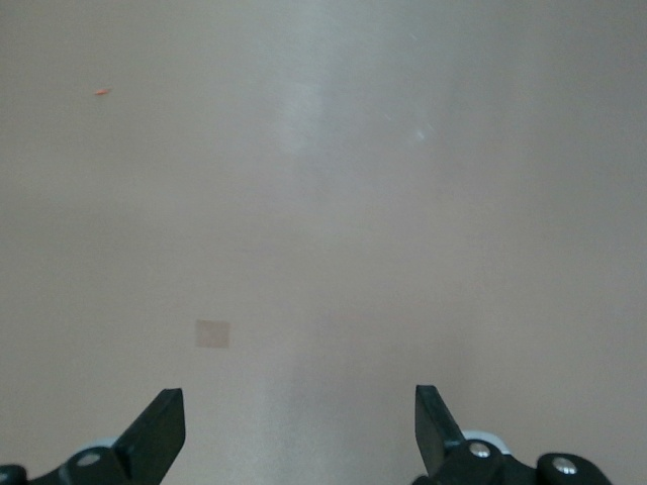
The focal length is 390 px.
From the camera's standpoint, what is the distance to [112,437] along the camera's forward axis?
1.118ft

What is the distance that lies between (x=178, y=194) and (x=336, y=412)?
23.1 centimetres

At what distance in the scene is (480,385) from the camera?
1.081 feet

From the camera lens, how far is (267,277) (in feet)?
1.10

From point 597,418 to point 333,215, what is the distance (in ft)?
0.92

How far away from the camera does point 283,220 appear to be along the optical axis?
333 millimetres

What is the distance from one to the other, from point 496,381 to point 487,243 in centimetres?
11.7

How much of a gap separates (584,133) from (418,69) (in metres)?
0.15

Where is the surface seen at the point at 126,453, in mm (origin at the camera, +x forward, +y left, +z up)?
(113, 58, -60)

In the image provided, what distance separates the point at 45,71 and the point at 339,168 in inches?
10.62

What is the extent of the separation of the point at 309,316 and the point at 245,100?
192mm

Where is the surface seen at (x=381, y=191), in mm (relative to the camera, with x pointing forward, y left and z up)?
(330, -46, 47)

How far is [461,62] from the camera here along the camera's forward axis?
32.6 cm

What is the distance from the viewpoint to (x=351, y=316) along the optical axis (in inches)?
13.09

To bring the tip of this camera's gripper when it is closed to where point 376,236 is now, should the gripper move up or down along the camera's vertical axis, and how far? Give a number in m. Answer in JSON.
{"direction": "up", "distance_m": 0.071}

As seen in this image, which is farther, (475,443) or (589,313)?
(589,313)

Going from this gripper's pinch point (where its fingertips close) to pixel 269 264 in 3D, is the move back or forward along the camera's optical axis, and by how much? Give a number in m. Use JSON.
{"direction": "forward", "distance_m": 0.170}

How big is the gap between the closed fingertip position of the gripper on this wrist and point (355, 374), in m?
0.18

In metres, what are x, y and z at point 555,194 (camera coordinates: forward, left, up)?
(0.325, -0.191, 0.044)

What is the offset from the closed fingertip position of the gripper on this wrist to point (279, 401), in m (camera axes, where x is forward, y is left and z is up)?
(0.171, 0.030, -0.071)

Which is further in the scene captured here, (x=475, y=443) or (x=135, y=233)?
(x=135, y=233)

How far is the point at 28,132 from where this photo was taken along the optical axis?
1.116 feet

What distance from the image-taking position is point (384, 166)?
0.33 m

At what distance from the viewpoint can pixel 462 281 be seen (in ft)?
1.08
